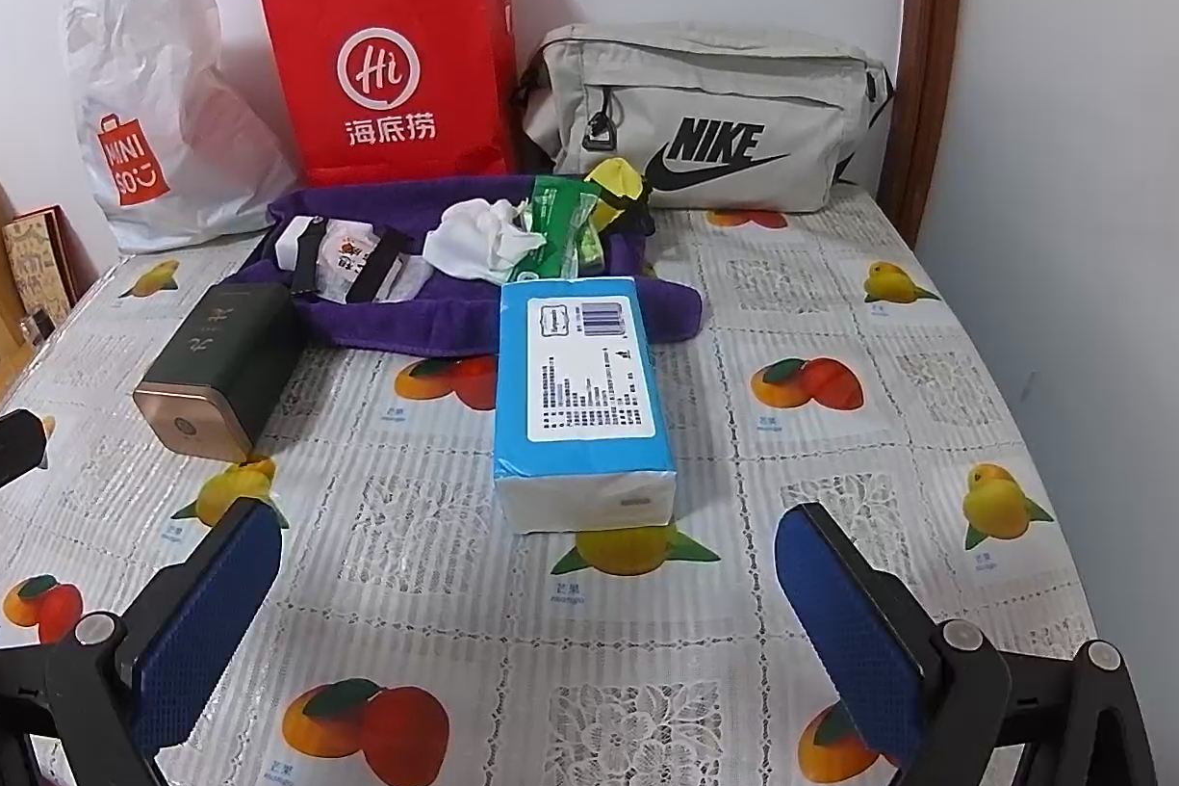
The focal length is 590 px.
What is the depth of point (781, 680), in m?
0.229
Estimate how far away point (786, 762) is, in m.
0.196
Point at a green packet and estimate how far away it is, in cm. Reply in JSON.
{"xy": [561, 230], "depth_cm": 44.5}
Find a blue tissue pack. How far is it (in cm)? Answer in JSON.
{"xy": [580, 394], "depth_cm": 31.1}
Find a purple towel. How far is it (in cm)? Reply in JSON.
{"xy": [422, 322], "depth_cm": 41.4}
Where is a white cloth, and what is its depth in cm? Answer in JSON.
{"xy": [479, 240], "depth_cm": 48.2}
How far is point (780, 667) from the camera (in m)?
0.235
